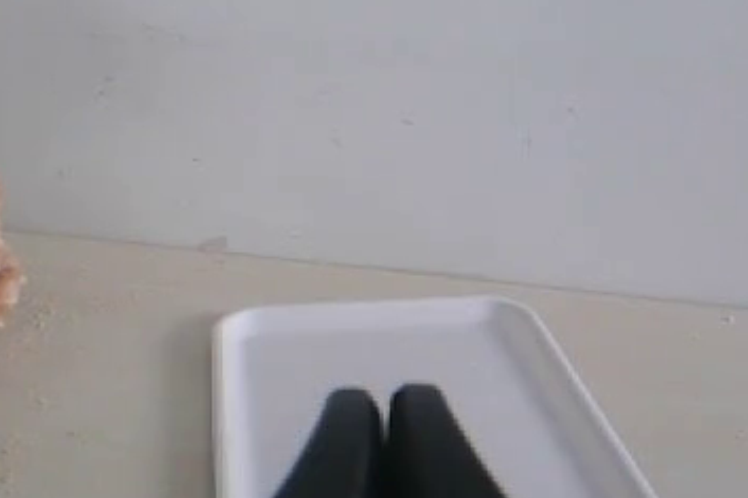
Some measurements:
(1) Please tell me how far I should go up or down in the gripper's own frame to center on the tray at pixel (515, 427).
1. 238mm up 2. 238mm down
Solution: 2
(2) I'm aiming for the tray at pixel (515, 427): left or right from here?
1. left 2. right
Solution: 2
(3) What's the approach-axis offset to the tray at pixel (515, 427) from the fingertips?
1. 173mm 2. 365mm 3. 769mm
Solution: 2
